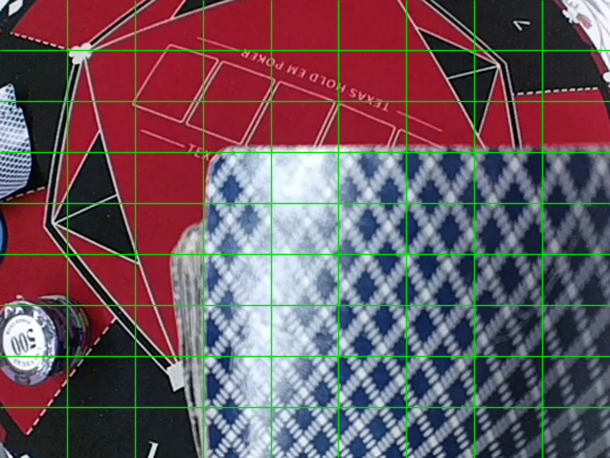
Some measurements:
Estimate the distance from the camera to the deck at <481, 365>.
4.0 cm
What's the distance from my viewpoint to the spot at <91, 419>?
20.5 cm
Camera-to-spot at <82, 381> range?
21.0 cm
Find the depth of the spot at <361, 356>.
4.3 cm
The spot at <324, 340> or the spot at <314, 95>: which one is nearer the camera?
The spot at <324, 340>
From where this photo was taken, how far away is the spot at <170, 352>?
21.6 cm
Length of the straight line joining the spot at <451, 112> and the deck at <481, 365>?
23.9 cm
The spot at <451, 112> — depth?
25.4 cm
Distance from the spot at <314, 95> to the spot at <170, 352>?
15.9 cm
